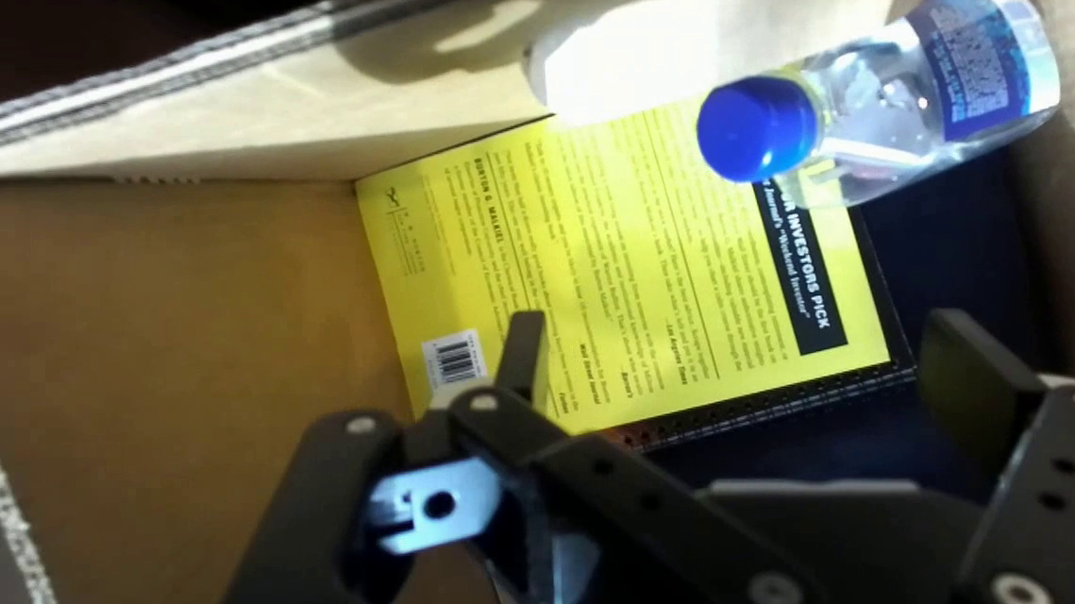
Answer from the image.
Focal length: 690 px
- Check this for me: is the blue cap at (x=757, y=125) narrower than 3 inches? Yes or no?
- Yes
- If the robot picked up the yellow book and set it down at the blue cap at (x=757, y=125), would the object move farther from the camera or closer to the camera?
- Closer
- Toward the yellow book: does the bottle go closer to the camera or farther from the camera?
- Farther
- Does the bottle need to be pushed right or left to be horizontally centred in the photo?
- Left
